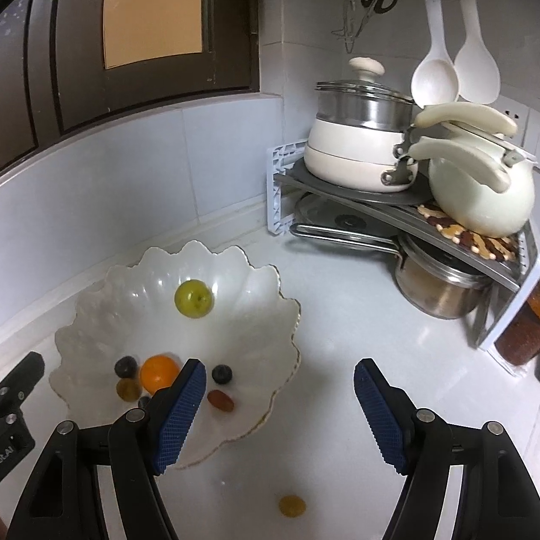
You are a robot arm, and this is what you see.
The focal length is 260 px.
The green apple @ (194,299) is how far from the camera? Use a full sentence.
From the viewpoint of this photo, the green apple @ (194,299) is 30.5 cm away.
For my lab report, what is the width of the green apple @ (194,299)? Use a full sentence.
The green apple @ (194,299) is roughly 4.7 cm across.
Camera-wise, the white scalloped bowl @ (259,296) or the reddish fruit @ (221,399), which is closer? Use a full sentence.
Of the two, the white scalloped bowl @ (259,296) and the reddish fruit @ (221,399), the one nearest the camera is the reddish fruit.
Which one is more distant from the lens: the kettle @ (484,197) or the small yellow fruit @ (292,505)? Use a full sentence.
From the camera's viewpoint, the farther of the kettle @ (484,197) and the small yellow fruit @ (292,505) is the kettle.
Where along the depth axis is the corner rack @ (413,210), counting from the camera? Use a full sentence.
The estimated depth of the corner rack @ (413,210) from the camera is 29.8 cm.
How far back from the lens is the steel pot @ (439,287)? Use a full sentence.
The distance from the camera to the steel pot @ (439,287) is 30.0 cm.
